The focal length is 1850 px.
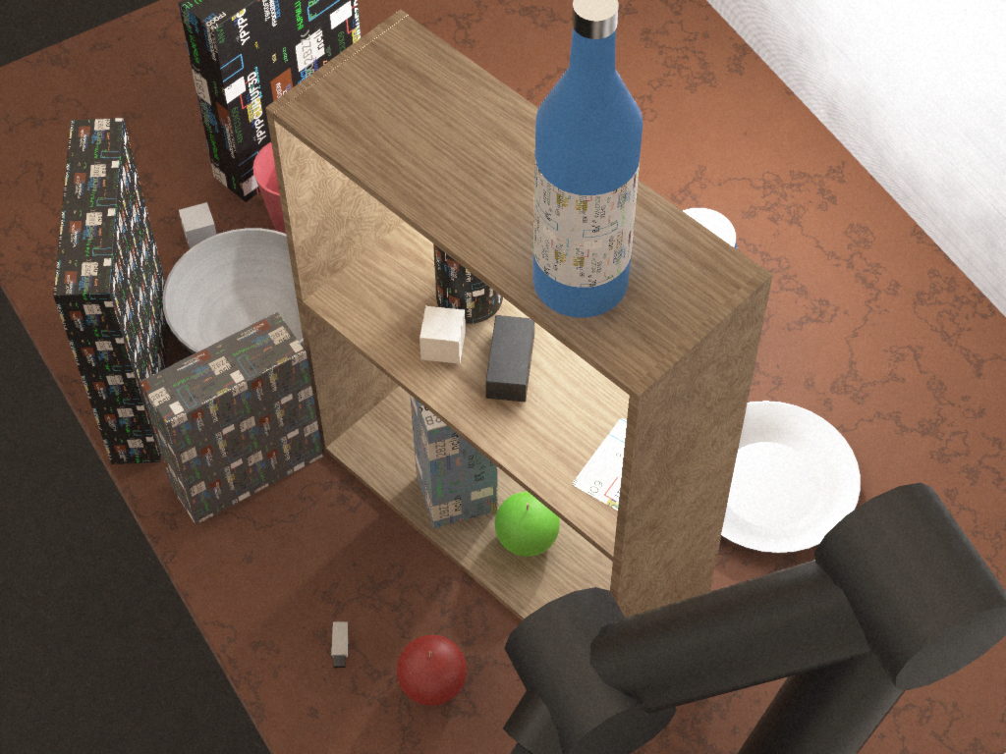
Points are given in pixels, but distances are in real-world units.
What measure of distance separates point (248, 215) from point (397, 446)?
1.244 feet

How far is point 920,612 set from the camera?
1.247 metres

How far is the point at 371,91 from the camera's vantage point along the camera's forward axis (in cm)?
157.7

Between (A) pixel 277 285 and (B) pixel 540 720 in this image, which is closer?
(B) pixel 540 720

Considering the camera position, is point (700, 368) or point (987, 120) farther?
point (987, 120)

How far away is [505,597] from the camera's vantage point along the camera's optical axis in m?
1.912

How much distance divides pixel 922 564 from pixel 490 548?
749mm

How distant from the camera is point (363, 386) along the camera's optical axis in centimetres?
199.4

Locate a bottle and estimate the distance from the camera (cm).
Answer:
(586,173), 130.0 cm

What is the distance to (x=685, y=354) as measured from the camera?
1.427 metres

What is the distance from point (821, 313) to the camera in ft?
6.965

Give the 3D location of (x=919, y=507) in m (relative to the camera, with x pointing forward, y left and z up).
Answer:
(1.287, -0.289, -0.090)

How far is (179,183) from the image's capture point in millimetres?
2233

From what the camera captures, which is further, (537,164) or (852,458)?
(852,458)

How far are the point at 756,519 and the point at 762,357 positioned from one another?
0.213 metres

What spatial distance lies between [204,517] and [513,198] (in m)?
0.635

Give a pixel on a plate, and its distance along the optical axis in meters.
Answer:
[789, 479], 1.996 meters

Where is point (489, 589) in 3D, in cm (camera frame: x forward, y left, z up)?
(191.9, 1.4, -22.0)

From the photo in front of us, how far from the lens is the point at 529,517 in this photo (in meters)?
1.894
